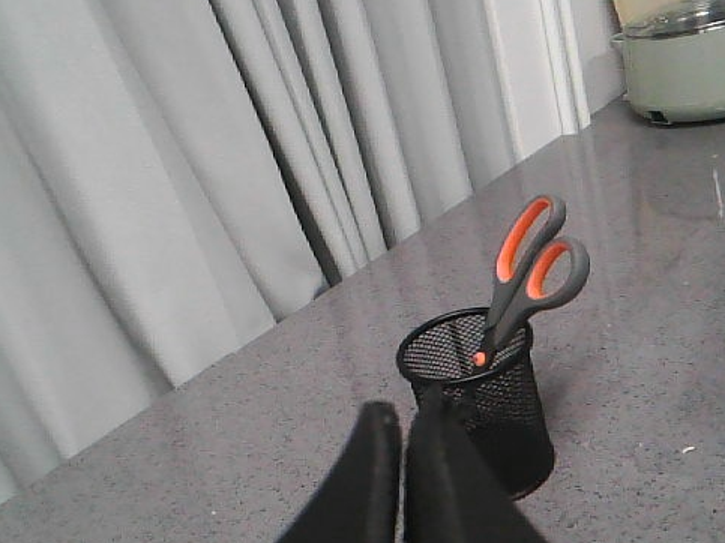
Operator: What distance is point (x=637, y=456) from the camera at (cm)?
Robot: 47.3 centimeters
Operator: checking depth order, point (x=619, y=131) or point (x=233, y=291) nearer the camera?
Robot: point (x=233, y=291)
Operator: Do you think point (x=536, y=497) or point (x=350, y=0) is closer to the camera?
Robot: point (x=536, y=497)
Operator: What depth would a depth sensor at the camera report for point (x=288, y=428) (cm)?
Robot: 61.5 centimeters
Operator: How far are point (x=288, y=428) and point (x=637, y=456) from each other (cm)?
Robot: 27.5 centimeters
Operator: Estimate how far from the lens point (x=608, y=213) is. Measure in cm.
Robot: 83.0 centimeters
